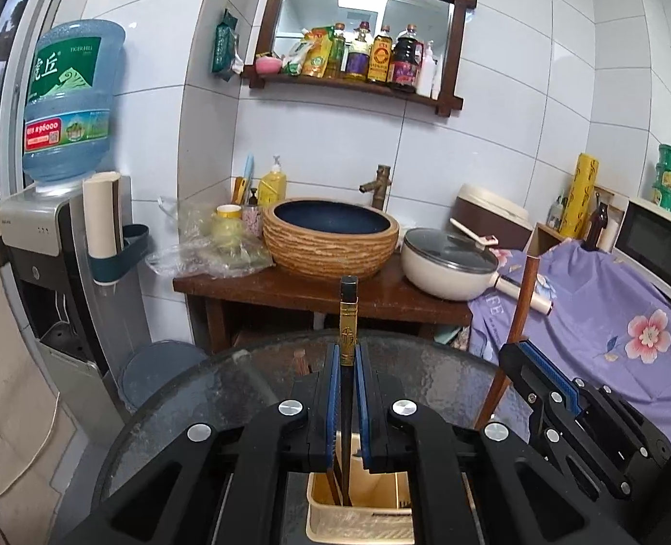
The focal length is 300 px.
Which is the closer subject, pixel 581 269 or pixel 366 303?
pixel 366 303

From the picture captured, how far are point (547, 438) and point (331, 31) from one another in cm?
107.7

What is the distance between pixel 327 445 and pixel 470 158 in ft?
3.813

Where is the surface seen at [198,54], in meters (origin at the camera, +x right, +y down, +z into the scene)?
(-0.350, -0.542, 0.530)

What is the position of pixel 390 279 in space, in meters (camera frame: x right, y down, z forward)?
(0.157, 0.021, 0.839)

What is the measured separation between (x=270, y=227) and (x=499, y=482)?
748mm

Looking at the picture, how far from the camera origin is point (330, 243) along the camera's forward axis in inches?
26.83

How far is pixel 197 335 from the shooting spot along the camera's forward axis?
870 millimetres

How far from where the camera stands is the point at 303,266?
73.2cm

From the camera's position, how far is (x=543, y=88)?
821 millimetres

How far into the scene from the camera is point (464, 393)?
472 millimetres

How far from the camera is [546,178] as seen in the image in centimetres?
99.8

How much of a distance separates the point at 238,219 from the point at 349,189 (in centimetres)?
42.6

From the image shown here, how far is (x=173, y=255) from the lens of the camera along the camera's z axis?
685mm

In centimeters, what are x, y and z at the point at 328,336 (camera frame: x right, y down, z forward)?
(-1.4, 12.9, 58.7)

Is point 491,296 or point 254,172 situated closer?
point 491,296

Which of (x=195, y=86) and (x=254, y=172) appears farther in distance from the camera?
(x=254, y=172)

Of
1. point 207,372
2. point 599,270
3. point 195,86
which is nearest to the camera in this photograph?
point 207,372

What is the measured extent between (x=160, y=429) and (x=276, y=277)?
497 millimetres

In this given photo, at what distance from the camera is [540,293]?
26.17 inches

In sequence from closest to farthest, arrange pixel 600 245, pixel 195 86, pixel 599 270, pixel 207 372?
1. pixel 207 372
2. pixel 195 86
3. pixel 599 270
4. pixel 600 245

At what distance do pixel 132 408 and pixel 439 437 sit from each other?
808 millimetres

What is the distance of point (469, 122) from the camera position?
92.8cm
